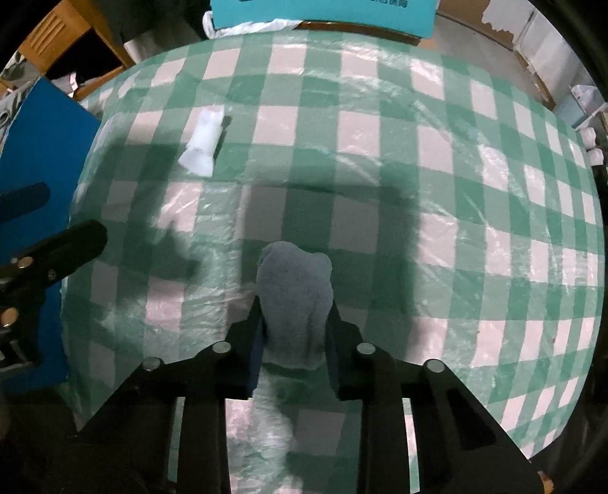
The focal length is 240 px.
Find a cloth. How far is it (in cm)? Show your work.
Position in the image: (294, 290)
Edge pixels: (260, 305), (331, 305)
Apparent size = 331 − 260 = 71 px
Real size ≈ 3.3 cm
Distance = focal length × real size / apparent size = 240 × 3.3 / 71 = 11.2 cm
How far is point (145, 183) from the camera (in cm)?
14.9
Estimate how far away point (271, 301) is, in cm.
10.5
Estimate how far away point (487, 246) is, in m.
0.127
